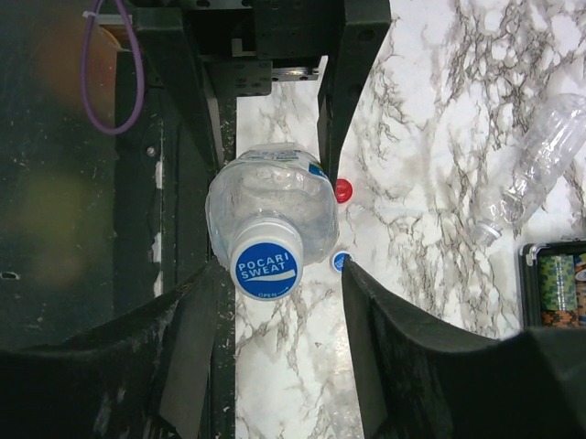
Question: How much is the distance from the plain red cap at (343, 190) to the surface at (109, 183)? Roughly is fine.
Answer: It's about 31 cm.

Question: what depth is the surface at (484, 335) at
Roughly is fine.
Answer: The camera is 48 cm from the surface at (484, 335).

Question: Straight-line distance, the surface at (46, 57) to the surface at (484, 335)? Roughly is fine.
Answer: That's roughly 70 cm.

